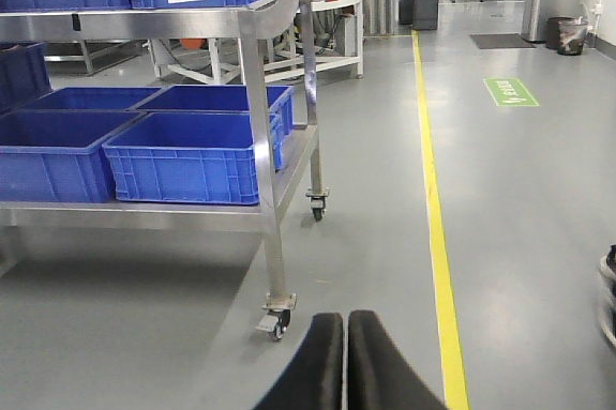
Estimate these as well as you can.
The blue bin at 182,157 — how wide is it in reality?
approx. 0.40 m
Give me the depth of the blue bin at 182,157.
approx. 1.40 m
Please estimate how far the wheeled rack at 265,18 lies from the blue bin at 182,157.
approx. 0.45 m
